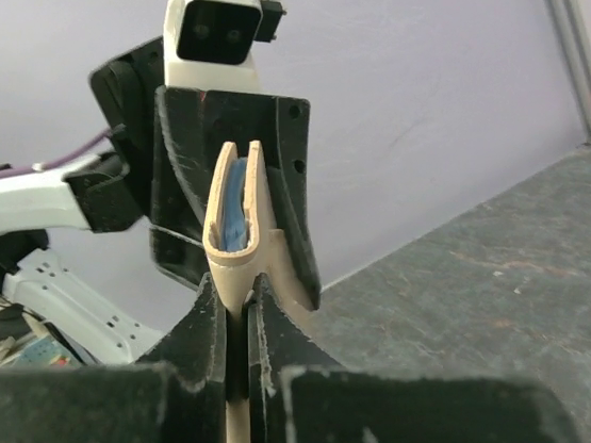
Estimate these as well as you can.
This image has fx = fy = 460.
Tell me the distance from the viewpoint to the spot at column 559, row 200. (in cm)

70 centimeters.

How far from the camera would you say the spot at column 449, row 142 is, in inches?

33 inches.

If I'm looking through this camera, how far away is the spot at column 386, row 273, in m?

0.75 meters.

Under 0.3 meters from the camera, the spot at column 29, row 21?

No.

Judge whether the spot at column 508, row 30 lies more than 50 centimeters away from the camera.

Yes.

